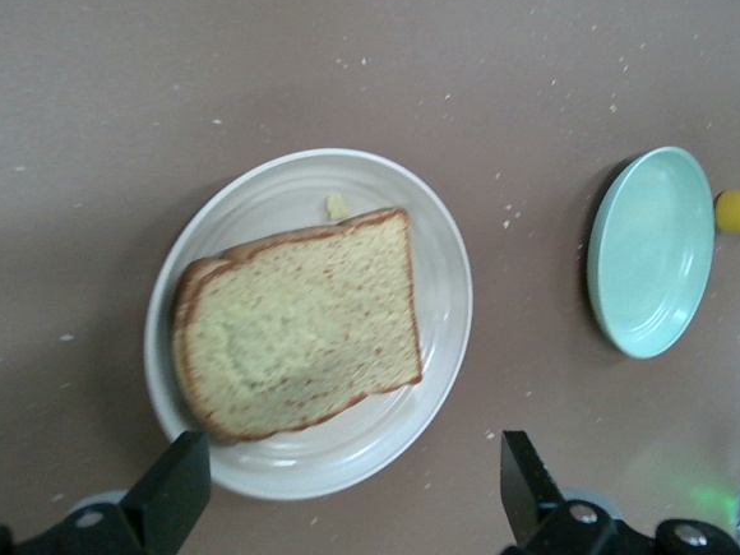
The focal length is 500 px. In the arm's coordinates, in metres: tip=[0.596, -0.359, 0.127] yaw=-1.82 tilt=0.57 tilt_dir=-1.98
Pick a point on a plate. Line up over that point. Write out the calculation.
Plate: at (282, 193)
Going straight down, the gripper lands at: (253, 344)
Offset right in the picture: about 0.026 m
Offset up in the picture: about 0.077 m
Picture right, in the arm's axes = (cos(yaw), sin(yaw)) = (cos(-1.82), sin(-1.82)) = (-0.247, -0.969)
Picture up, in the arm's axes = (-sin(yaw), cos(yaw)) = (0.969, -0.247)
Move = offset right * picture right + offset up * picture up = 0.026 * (-0.247, -0.969) + 0.077 * (0.969, -0.247) = (0.068, -0.044) m
Target = tip + move = (0.596, -0.359) + (0.068, -0.044) = (0.664, -0.403) m
Length of the move = sqrt(0.068^2 + (-0.044)^2) = 0.081 m
Lined up already (within 0.02 m)? 0.081 >= 0.02, so no
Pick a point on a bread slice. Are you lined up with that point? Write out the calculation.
Bread slice: at (300, 324)
Going straight down, the gripper lands at: (253, 344)
Offset right in the picture: about 0.027 m
Offset up in the picture: about 0.006 m
Picture right, in the arm's axes = (cos(yaw), sin(yaw)) = (cos(-1.82), sin(-1.82)) = (-0.247, -0.969)
Picture up, in the arm's axes = (-sin(yaw), cos(yaw)) = (0.969, -0.247)
Move = offset right * picture right + offset up * picture up = 0.027 * (-0.247, -0.969) + 0.006 * (0.969, -0.247) = (-0.001, -0.028) m
Target = tip + move = (0.596, -0.359) + (-0.001, -0.028) = (0.595, -0.387) m
Length of the move = sqrt((-0.001)^2 + (-0.028)^2) = 0.028 m
Lined up (within 0.02 m)? 0.028 >= 0.02, so no
